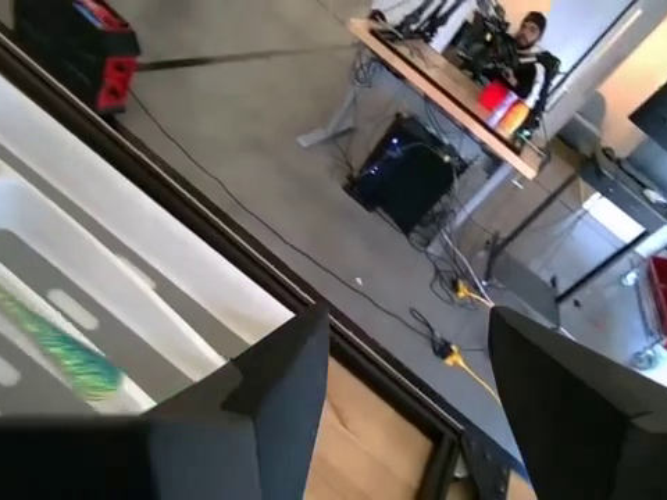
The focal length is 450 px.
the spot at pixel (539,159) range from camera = 90.6 in.
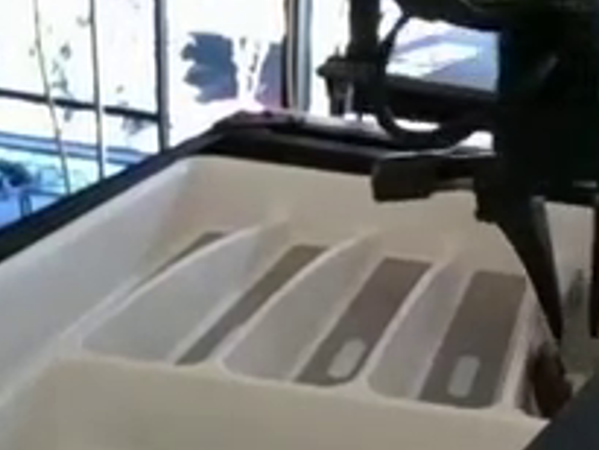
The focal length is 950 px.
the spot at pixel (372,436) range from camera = 15.2 in.
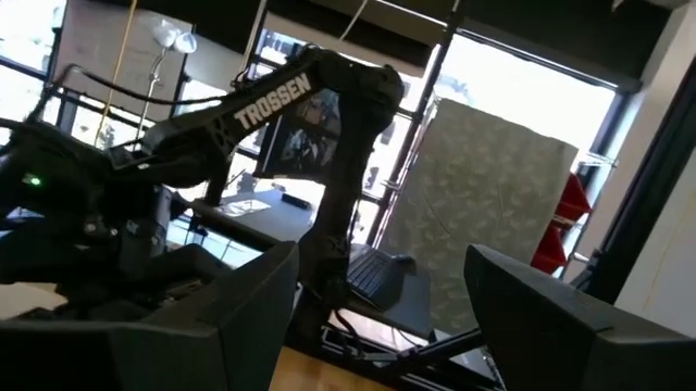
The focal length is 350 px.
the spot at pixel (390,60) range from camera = 114.4 in.
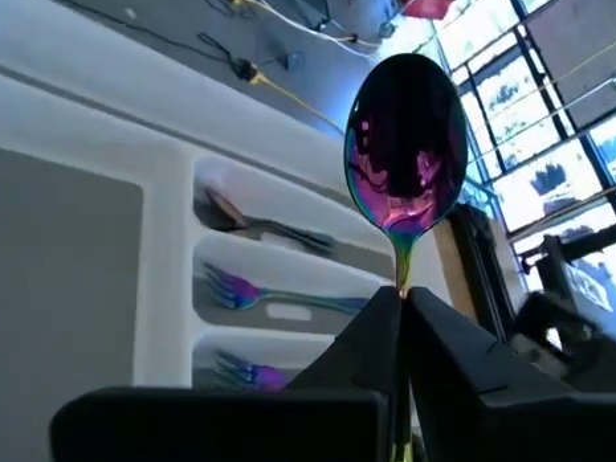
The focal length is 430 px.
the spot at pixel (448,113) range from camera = 4.1 in.
